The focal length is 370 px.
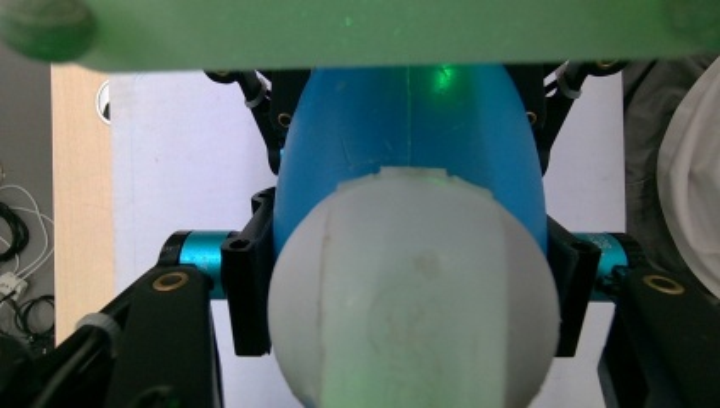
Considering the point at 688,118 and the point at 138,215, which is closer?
the point at 688,118

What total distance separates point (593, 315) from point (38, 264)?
1.463 meters

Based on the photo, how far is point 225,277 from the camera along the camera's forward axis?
0.080 meters

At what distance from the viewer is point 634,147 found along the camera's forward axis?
357mm

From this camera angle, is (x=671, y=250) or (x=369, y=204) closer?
(x=369, y=204)

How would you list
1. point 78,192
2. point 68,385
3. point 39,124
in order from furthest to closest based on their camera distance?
point 39,124
point 78,192
point 68,385

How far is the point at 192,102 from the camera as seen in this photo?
377 millimetres

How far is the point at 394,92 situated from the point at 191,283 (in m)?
0.054

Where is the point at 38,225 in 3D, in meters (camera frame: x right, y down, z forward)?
(-1.006, 0.066, 1.142)

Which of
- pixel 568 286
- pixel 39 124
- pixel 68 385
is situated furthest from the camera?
pixel 39 124

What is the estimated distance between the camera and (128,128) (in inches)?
15.20

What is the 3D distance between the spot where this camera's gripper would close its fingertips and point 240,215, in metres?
0.289

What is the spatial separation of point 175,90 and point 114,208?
14.0 cm

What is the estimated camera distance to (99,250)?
0.412 m

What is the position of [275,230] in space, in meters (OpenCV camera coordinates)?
(-0.020, 0.006, 0.086)

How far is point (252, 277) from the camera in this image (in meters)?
0.079

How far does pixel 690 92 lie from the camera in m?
0.326

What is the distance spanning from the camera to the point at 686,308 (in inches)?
2.51

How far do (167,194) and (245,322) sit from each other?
0.347 metres

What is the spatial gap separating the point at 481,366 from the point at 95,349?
0.063 m

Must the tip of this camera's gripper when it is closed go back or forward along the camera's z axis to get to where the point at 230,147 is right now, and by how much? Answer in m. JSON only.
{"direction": "forward", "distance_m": 0.259}

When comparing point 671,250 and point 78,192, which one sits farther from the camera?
point 78,192

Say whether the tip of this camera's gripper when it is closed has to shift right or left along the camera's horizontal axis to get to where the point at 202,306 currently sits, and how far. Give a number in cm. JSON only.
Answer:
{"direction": "left", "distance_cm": 3.7}

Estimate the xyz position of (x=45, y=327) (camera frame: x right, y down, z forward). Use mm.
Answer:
(-977, 381, 1134)

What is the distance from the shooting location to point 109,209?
0.411 meters

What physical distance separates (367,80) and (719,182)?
393 mm

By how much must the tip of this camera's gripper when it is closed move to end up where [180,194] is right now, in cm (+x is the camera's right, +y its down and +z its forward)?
(-19.5, -1.7, 26.6)
